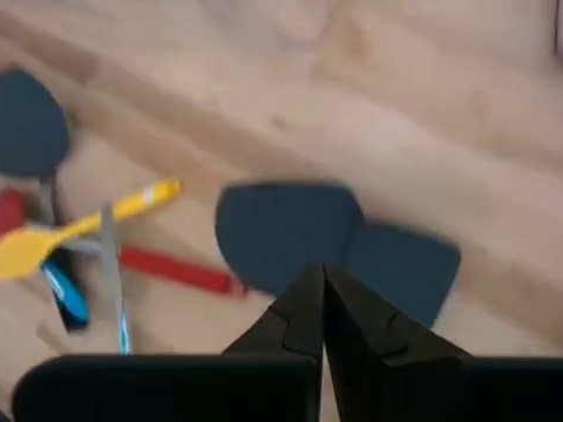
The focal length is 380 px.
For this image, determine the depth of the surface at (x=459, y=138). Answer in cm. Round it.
roughly 31 cm
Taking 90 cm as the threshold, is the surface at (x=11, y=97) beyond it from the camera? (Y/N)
N
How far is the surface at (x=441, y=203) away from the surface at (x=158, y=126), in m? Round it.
roughly 0.28 m
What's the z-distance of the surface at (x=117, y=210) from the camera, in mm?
roughly 382 mm
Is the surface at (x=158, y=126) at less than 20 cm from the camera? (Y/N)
N
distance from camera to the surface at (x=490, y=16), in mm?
roughly 312 mm
